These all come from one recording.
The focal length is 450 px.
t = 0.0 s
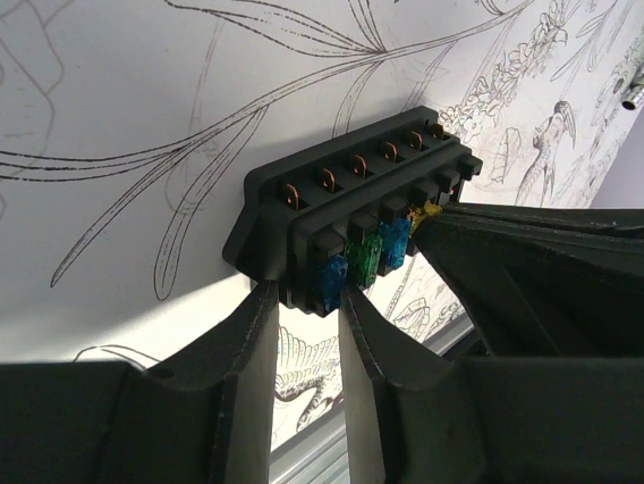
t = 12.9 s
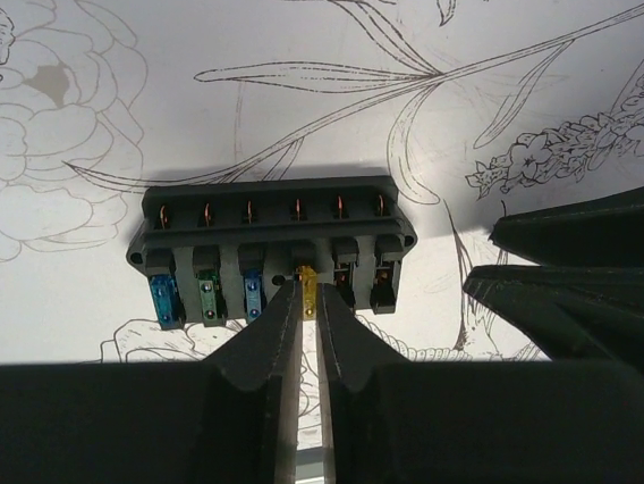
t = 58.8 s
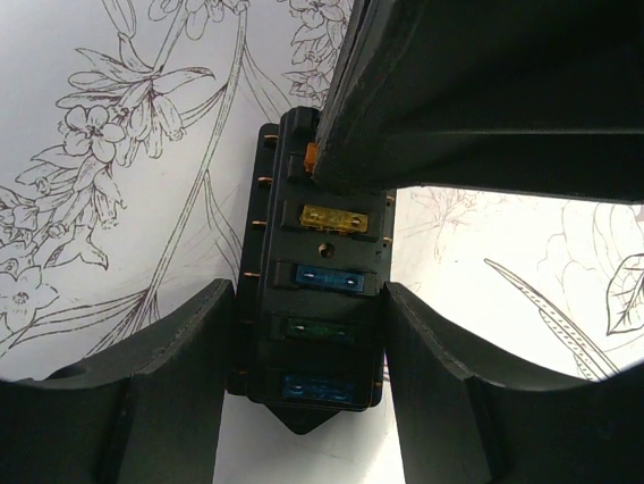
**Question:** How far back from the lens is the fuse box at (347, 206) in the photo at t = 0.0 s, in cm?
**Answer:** About 13.8 cm

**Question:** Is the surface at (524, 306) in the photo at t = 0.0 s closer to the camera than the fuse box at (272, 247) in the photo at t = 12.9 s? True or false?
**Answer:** True

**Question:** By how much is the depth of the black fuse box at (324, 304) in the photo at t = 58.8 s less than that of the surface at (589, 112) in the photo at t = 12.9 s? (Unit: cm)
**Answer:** 3.9 cm

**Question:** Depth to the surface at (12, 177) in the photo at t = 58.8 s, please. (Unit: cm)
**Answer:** About 15.0 cm

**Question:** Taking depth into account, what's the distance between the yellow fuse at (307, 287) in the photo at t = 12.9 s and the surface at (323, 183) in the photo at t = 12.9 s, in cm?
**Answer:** About 4.0 cm

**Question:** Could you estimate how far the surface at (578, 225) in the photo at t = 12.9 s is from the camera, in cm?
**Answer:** About 16.2 cm

